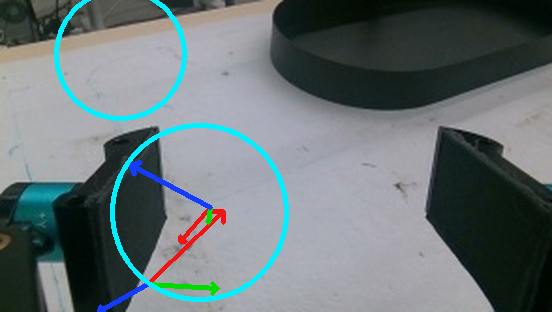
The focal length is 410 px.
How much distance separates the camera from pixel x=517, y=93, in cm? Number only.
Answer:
31.4
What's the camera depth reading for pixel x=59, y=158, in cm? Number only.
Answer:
22.4
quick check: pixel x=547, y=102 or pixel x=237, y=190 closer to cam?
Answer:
pixel x=237, y=190
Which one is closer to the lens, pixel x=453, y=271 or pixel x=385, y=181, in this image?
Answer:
pixel x=453, y=271
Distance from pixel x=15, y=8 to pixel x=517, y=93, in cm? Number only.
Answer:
142.8
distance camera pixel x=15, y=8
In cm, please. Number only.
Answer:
123.6
